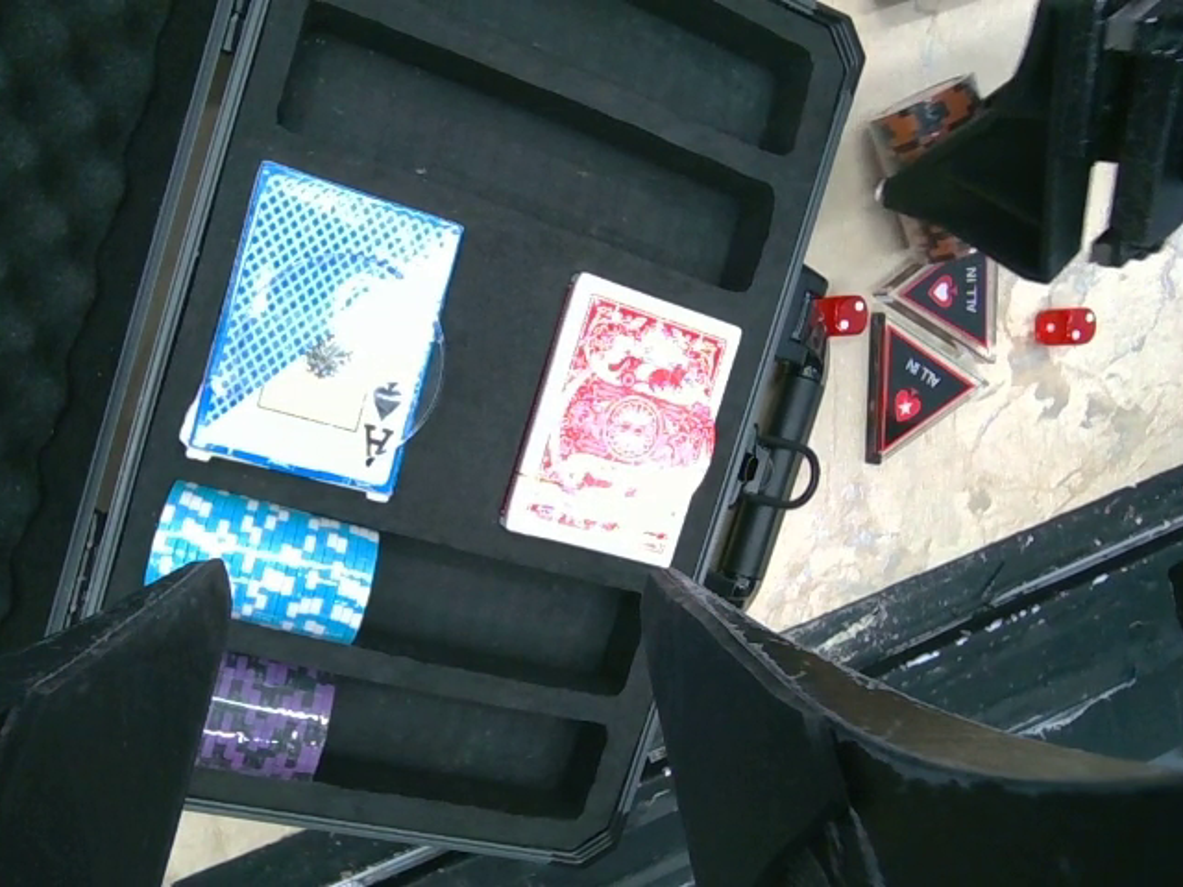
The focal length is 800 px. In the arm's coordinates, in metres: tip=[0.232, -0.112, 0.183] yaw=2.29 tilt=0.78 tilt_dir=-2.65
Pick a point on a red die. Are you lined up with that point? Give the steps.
Red die: at (1065, 324)
Where the gripper would land if lowered vertically: (371, 495)
Error right in the image ~ 0.333 m
Error up in the image ~ 0.067 m
Image right, in the arm's axes = (cos(yaw), sin(yaw)) = (cos(2.29), sin(2.29)) = (-0.659, 0.752)
Image up, in the arm's axes = (-sin(yaw), cos(yaw)) = (-0.752, -0.659)
Move = error right * image right + error up * image up = 0.333 * (-0.659, 0.752) + 0.067 * (-0.752, -0.659) = (-0.270, 0.206) m
New position = tip + move = (0.232, -0.112) + (-0.270, 0.206) = (-0.038, 0.094) m
Distance to move = sqrt((-0.270)**2 + 0.206**2) = 0.340 m
Lined up (within 0.02 m)? 0.340 >= 0.02, so no
